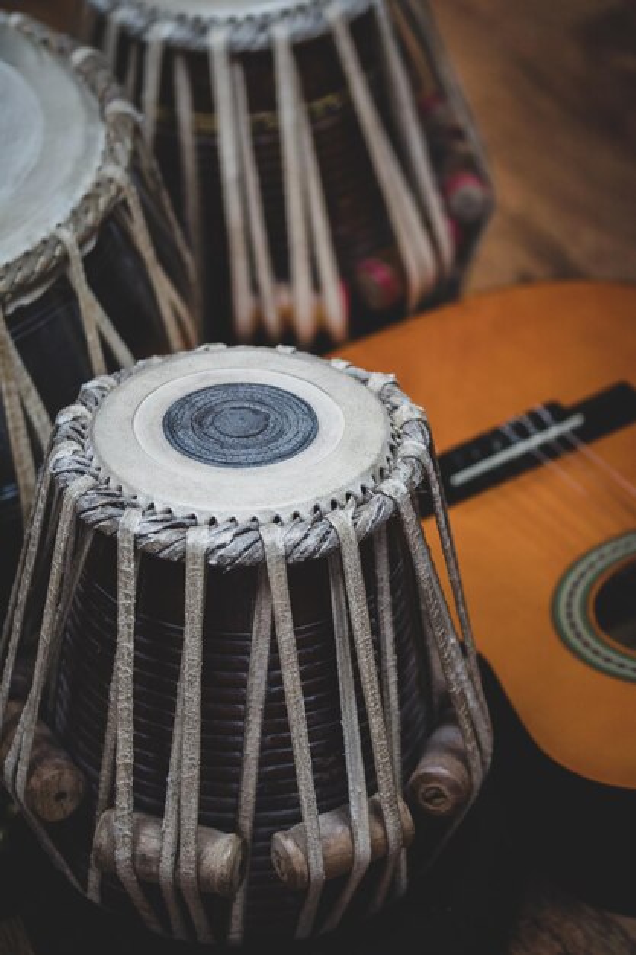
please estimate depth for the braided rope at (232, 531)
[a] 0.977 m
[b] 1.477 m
[a] 0.977 m
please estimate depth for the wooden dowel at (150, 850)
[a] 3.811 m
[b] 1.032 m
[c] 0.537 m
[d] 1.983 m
[b] 1.032 m
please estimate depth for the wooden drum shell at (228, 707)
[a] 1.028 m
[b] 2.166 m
[a] 1.028 m
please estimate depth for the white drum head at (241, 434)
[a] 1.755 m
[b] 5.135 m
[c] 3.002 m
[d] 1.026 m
[d] 1.026 m
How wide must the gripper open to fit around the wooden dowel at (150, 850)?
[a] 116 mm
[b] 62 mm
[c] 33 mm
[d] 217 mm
[c] 33 mm
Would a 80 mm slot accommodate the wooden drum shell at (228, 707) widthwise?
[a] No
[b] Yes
[a] No
